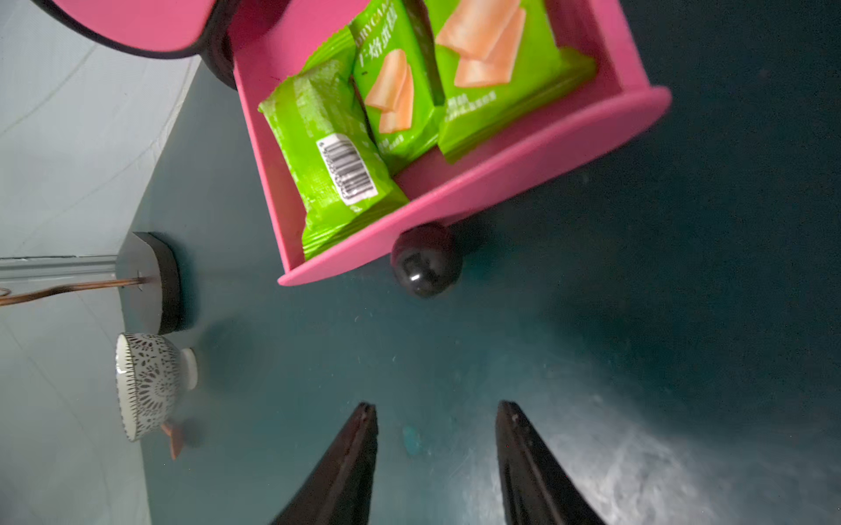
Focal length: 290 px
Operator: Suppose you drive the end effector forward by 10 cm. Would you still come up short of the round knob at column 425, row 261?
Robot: Nope
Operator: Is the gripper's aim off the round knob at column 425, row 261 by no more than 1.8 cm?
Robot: Nope
